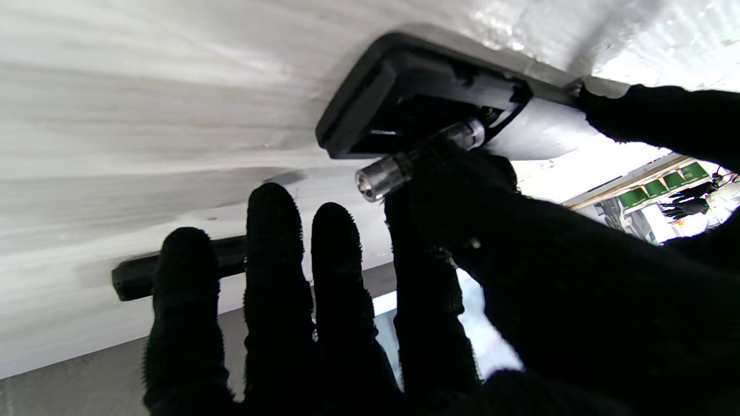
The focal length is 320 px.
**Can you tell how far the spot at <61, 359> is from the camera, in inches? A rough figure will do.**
About 11 in

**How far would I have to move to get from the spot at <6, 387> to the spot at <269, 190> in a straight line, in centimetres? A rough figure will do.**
About 36 cm

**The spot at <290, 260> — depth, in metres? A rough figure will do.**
About 0.09 m

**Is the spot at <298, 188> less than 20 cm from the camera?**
Yes

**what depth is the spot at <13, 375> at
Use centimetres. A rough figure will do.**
About 26 cm

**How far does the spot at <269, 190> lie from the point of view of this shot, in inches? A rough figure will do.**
About 4 in

